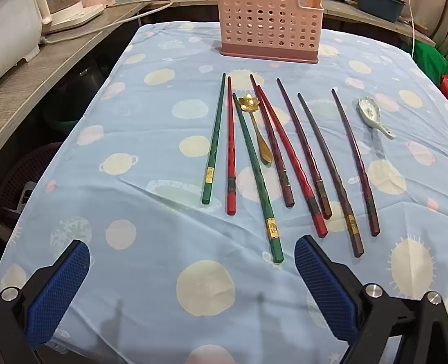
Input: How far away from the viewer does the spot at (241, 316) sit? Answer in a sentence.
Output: The camera is separated from the spot at (241, 316) by 0.173 m.
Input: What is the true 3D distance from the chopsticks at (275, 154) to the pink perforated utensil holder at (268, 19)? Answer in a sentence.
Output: Measured point to point, the chopsticks at (275, 154) and the pink perforated utensil holder at (268, 19) are 0.260 m apart.
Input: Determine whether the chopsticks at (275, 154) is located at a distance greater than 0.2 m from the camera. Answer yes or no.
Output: yes
